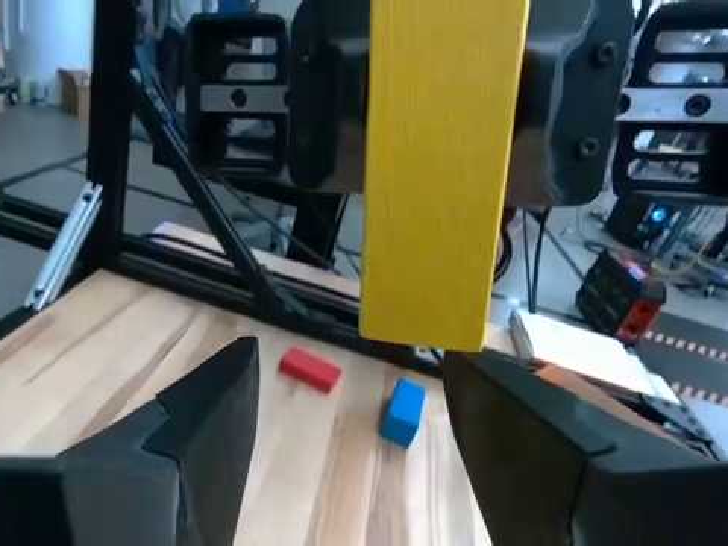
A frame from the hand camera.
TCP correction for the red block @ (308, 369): 0.7cm to the left and 21.4cm down
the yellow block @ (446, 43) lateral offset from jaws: 1.4cm to the right
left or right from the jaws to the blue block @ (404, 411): Right
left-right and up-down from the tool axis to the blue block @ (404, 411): 8.2cm to the right and 22.6cm down
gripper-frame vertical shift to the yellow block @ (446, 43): 6.4cm up
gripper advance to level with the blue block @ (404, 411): 29.3cm
